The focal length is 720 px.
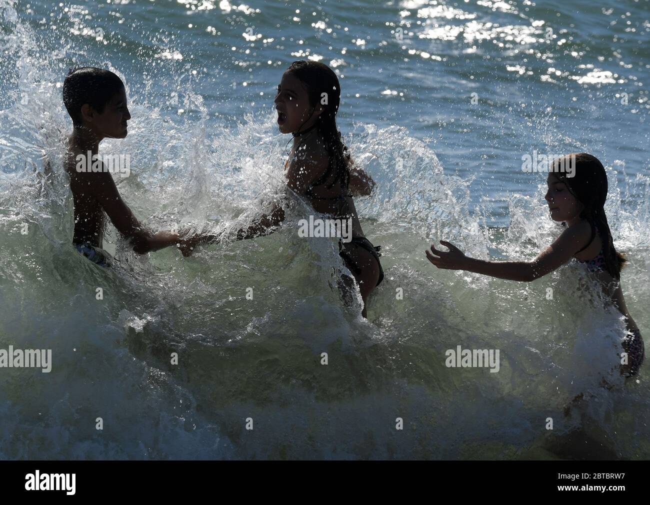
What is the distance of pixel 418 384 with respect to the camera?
4.17 m

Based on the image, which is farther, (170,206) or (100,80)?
(170,206)

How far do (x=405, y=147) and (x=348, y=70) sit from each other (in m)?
5.37

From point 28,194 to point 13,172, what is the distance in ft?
1.11

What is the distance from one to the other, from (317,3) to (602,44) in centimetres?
483

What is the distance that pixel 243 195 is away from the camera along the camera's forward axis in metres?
4.63

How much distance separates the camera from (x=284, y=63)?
10.5 metres

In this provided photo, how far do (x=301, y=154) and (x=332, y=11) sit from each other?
8.68 metres

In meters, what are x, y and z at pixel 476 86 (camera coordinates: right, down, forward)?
(2.21, -2.43, 10.52)

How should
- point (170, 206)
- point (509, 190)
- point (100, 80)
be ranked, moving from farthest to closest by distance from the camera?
point (509, 190) → point (170, 206) → point (100, 80)

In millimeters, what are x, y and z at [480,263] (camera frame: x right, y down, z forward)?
(832, 60, 3863)

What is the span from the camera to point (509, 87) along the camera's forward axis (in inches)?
418

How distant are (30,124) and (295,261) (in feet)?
5.98

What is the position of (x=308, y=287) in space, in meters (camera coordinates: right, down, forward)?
(-0.10, 0.21, 4.34)

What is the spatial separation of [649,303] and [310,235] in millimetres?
2472

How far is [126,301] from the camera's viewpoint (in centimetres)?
419

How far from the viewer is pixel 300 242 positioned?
4.32 m

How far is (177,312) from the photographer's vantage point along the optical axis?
425cm

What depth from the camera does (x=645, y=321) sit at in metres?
4.86

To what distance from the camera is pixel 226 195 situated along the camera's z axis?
15.7 feet

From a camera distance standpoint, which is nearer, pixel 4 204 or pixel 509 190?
pixel 4 204

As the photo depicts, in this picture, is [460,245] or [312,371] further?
[460,245]

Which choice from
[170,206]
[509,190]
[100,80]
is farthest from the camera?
[509,190]
